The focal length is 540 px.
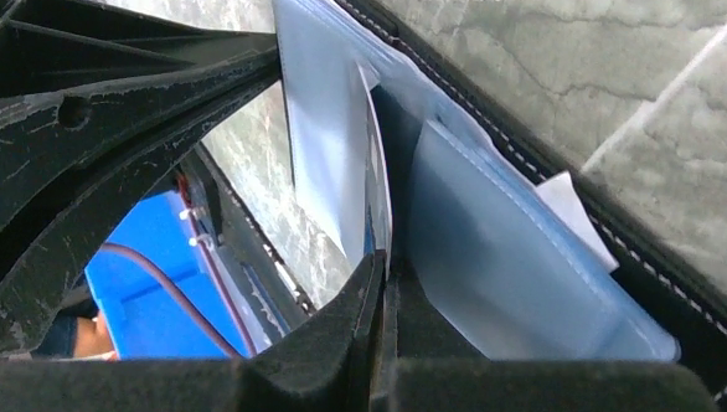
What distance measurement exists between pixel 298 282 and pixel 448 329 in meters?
0.225

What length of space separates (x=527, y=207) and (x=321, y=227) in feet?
0.470

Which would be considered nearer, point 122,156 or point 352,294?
point 352,294

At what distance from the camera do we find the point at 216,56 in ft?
0.581

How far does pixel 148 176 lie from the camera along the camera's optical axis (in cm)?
16.6

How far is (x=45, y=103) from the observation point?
0.128m

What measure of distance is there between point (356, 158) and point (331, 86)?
0.074ft

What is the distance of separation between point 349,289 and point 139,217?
626 mm

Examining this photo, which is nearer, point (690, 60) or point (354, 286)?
point (690, 60)

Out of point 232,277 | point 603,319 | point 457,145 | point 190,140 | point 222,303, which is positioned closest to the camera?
point 603,319

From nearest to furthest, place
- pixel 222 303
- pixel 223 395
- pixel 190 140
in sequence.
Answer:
pixel 223 395 < pixel 190 140 < pixel 222 303

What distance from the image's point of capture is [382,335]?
9.0 cm

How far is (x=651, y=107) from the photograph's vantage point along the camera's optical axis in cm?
7.9

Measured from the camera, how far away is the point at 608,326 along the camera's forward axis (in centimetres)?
9.6

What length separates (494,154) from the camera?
0.363 feet

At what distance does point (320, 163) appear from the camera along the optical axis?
0.189 metres

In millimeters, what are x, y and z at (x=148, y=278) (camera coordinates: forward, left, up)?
(635, 243, -82)

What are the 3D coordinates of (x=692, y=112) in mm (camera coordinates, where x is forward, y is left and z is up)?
(74, -48, 14)

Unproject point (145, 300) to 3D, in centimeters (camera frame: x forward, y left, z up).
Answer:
(62.3, 24.1, -10.6)

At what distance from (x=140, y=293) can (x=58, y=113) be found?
1.761 ft

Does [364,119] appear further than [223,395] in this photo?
Yes

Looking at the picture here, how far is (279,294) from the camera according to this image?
0.362 meters

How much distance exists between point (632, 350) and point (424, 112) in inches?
2.62
